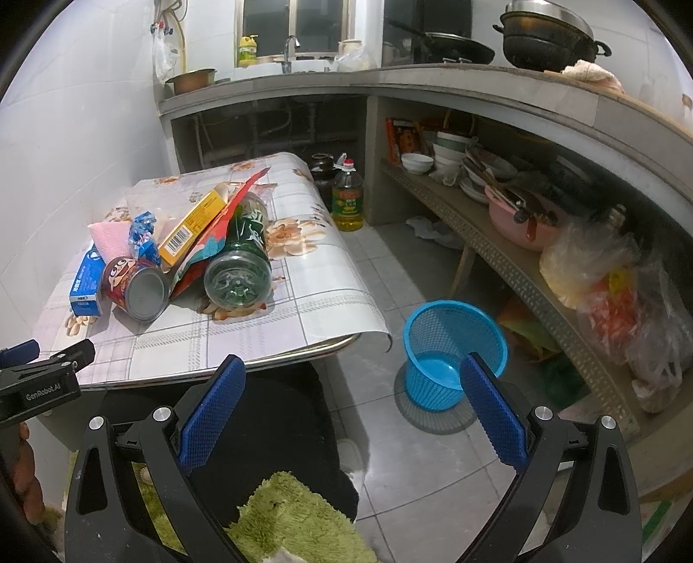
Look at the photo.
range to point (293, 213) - 17.0 inches
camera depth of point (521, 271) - 20.2 inches
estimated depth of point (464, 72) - 15.3 inches
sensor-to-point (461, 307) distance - 25.5 inches
